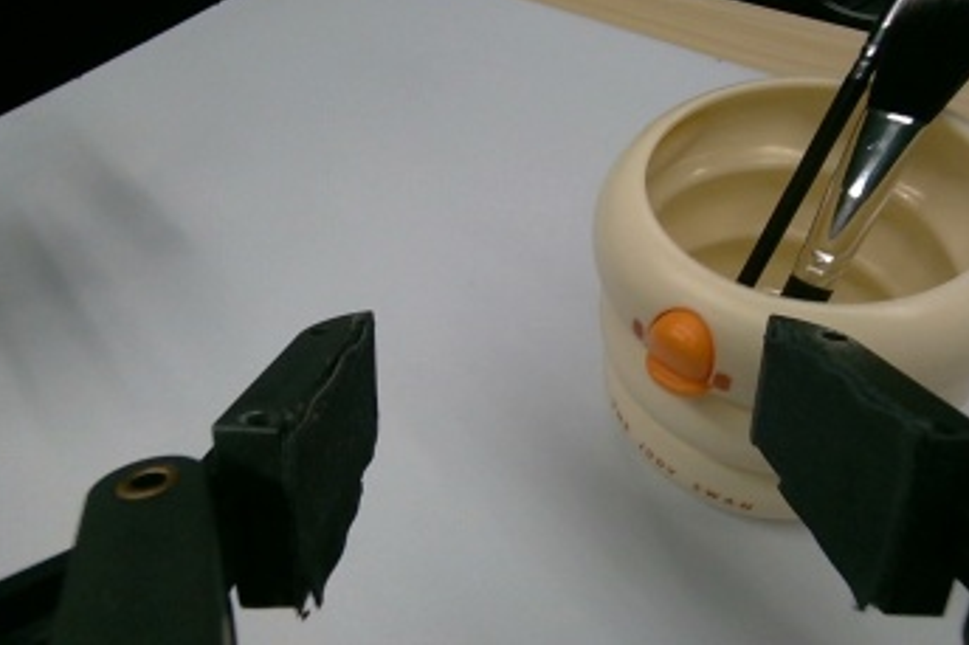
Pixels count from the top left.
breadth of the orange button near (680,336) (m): 0.014
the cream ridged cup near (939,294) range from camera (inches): 4.8
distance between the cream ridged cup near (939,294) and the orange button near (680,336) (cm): 5.2
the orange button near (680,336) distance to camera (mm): 133
